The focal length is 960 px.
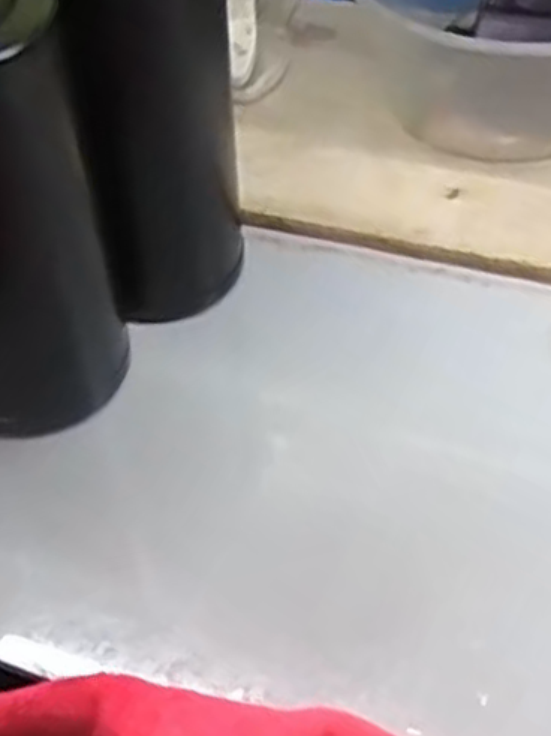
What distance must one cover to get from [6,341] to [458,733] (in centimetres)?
22.4

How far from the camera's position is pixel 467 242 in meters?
0.456

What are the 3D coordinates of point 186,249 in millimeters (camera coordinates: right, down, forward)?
(-39, -52, 421)

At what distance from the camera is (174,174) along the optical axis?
39.3cm

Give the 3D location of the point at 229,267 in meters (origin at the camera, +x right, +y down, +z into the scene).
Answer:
(-0.021, -0.047, 0.445)

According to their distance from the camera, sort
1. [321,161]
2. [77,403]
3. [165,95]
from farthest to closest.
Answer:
[321,161] → [77,403] → [165,95]

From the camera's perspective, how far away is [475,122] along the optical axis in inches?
20.33

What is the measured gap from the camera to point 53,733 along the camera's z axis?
1.053ft

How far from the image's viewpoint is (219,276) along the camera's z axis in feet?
1.453

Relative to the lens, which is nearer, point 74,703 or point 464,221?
point 74,703

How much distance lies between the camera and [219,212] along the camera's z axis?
0.421 meters

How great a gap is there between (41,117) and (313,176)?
0.668 ft

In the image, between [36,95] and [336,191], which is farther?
[336,191]

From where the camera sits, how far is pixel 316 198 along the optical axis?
1.571 ft

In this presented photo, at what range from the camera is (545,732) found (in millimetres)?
313

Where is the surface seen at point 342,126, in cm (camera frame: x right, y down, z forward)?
(3.6, -13.0, 51.9)

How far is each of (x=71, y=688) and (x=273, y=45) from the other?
1.285 ft

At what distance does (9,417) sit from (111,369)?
0.047m

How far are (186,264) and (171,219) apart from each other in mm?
26

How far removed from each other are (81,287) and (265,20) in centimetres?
28.3

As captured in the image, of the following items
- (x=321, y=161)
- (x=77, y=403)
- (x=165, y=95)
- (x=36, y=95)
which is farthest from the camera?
(x=321, y=161)

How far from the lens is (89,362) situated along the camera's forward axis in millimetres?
399

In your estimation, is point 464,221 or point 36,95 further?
point 464,221
